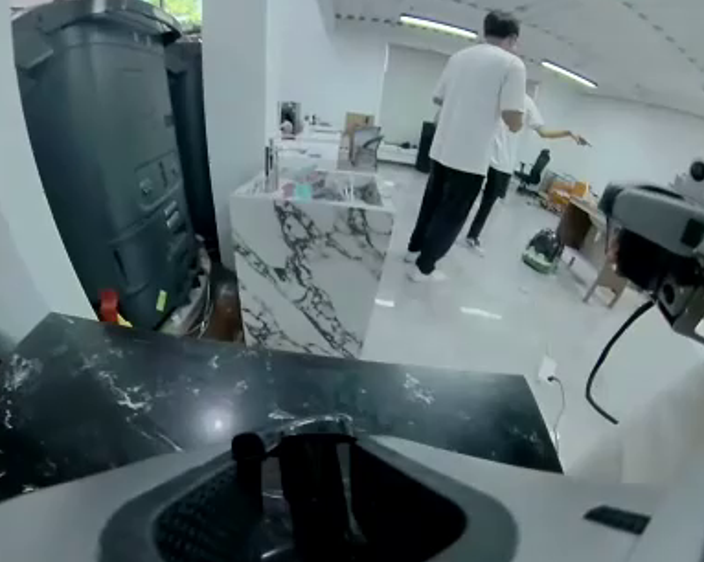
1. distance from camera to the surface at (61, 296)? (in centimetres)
35.4 cm or so.
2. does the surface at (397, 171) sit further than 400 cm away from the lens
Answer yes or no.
yes
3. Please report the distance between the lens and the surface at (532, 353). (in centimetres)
I'd say 170.9 cm.
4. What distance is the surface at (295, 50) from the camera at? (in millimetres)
It's about 4150 mm away.
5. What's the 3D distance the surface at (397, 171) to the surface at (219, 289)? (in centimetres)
Straight line: 513.0 cm.
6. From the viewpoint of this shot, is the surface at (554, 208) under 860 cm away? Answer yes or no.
yes
